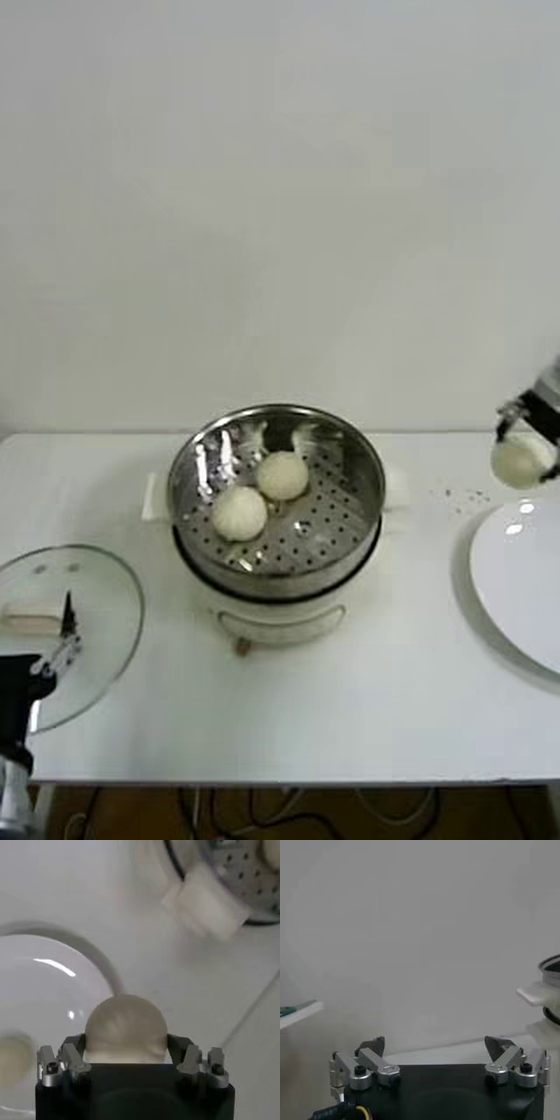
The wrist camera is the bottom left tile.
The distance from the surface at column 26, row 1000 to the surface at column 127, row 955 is 19.4 cm.
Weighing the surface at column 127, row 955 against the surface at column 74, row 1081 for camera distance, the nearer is the surface at column 74, row 1081.
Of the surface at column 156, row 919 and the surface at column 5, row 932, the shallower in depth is the surface at column 5, row 932.
